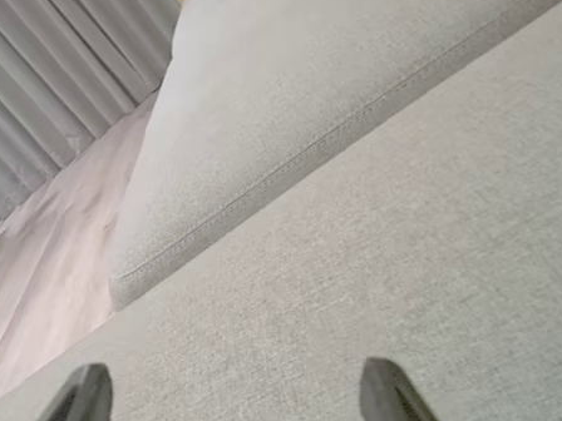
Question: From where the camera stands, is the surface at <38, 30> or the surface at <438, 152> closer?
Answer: surface at <438, 152>

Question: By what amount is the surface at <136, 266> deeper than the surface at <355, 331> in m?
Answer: 0.390

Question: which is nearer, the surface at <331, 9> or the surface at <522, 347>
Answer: surface at <522, 347>

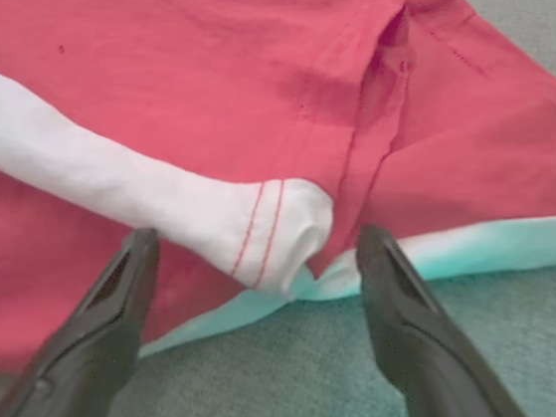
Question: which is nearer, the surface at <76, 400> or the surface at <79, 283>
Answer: surface at <76, 400>

